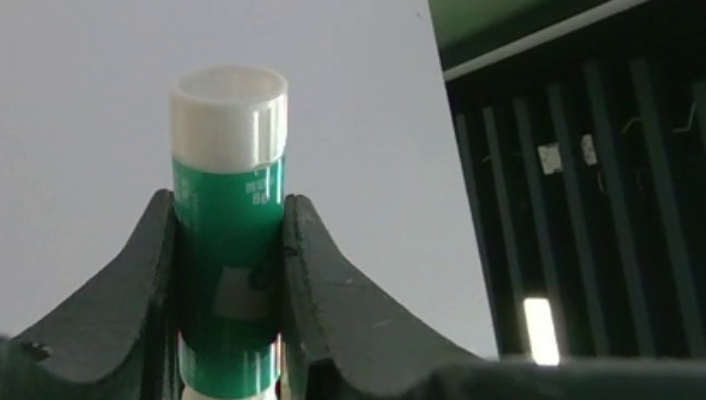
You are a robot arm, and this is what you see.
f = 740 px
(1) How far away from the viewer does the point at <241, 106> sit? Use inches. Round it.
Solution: roughly 4 inches
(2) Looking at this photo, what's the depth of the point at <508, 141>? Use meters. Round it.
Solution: roughly 2.43 meters
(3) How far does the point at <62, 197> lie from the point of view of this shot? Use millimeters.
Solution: roughly 699 millimeters
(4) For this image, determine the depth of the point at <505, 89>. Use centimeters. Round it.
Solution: roughly 237 centimeters
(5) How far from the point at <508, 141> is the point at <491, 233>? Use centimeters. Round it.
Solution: roughly 31 centimeters
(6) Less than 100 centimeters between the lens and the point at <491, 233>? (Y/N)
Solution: N
